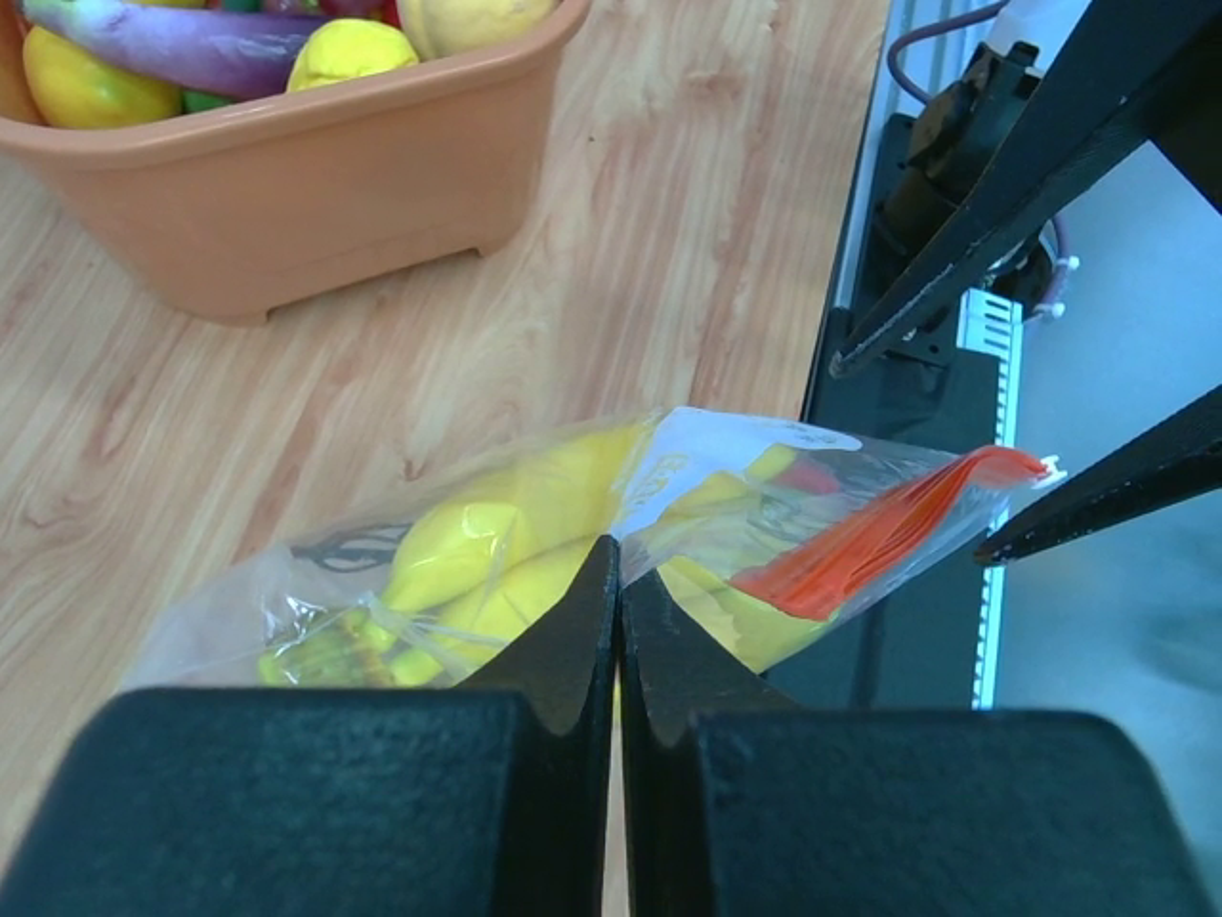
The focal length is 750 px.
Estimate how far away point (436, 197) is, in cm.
37.2
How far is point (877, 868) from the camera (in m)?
0.03
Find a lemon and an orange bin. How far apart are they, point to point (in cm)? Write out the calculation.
Lemon: pixel (350, 48), depth ~ 30.3 cm
Orange bin: pixel (249, 209), depth ~ 32.0 cm
Offset in the image plane ~ 7.8 cm
Depth offset = 32.0 - 30.3 = 1.7 cm
Straight-line distance = sqrt(offset in the image plane**2 + depth offset**2) = sqrt(7.8**2 + 1.7**2) = 8.0 cm
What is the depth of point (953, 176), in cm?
40.8
